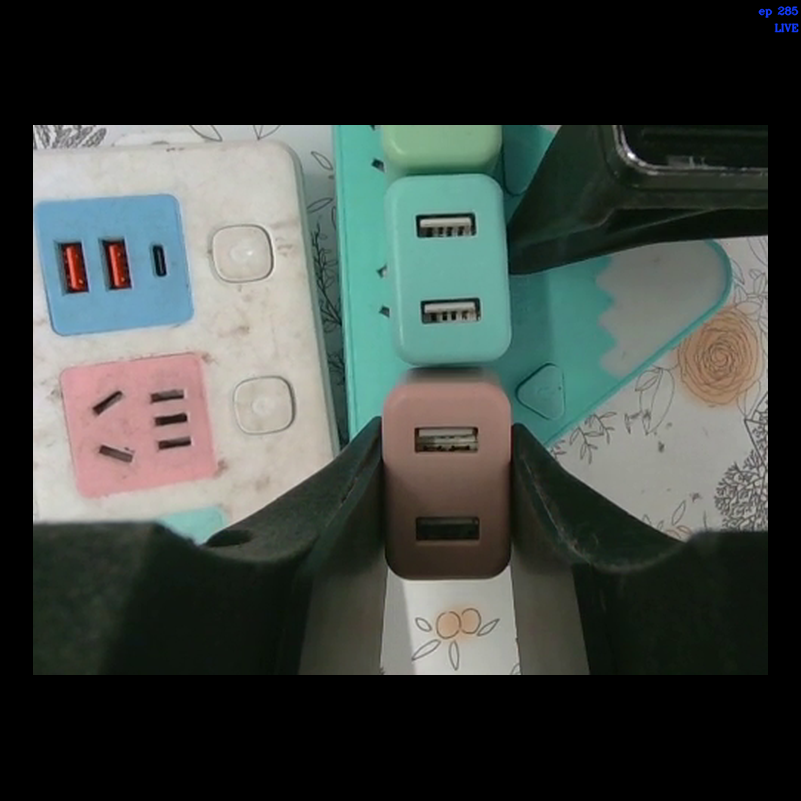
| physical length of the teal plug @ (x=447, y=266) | 0.038 meters |
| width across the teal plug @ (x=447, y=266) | 0.024 meters |
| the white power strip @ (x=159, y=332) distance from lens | 0.152 meters |
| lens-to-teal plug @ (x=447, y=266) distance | 0.117 meters |
